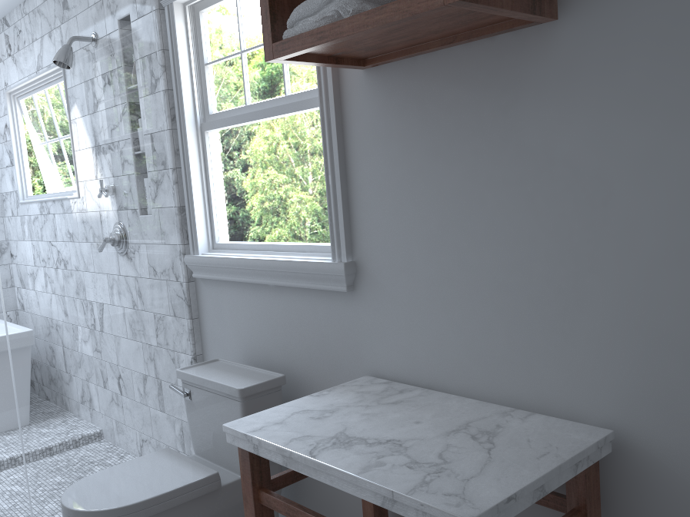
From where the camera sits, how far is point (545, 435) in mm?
1564

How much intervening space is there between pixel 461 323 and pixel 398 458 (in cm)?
50

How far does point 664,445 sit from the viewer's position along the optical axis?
1.49 m

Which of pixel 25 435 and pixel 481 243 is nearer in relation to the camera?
pixel 481 243

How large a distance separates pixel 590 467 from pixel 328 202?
1.10 meters

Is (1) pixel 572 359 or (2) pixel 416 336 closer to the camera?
(1) pixel 572 359

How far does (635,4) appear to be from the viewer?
4.65ft

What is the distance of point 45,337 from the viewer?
596 centimetres

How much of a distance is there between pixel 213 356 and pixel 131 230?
3.10 meters

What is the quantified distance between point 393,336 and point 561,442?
2.22 ft

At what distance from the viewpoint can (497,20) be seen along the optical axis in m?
1.60

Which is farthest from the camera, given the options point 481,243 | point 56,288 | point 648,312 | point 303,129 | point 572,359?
point 303,129

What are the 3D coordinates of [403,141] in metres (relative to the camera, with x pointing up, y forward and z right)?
(0.33, 1.95, 0.17)

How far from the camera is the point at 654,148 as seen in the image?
4.68ft

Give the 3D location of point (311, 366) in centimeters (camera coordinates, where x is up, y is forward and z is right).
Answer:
(-38, 241, -12)

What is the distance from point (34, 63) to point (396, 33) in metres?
5.92

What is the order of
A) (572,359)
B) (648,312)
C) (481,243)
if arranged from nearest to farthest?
(648,312)
(572,359)
(481,243)

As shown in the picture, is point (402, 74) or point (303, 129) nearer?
point (402, 74)

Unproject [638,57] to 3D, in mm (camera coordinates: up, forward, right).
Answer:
(423, 1426, 617)

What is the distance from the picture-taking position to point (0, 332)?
5729 millimetres

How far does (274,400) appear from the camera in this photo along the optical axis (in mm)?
2373

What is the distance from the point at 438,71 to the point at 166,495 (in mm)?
1519

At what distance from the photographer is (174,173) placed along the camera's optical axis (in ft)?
9.44
